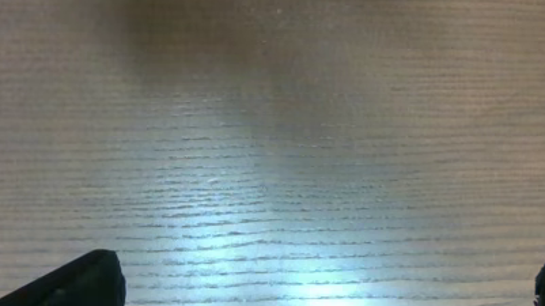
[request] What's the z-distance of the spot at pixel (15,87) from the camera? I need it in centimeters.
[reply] approximately 20.3 centimeters
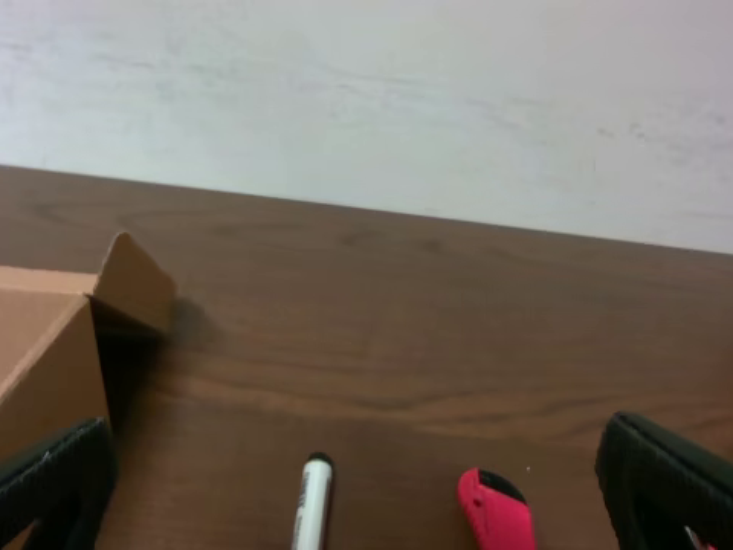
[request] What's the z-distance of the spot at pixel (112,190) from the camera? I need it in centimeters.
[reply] approximately 57.4 centimeters
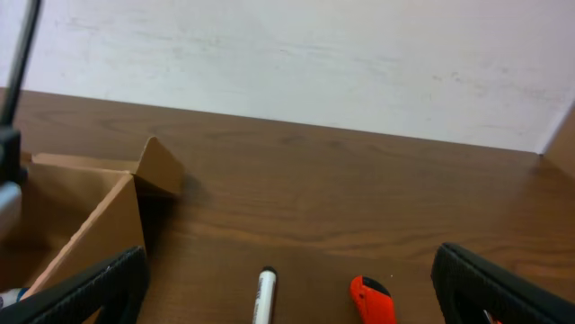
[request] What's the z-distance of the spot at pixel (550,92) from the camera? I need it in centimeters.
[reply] approximately 57.0 centimeters
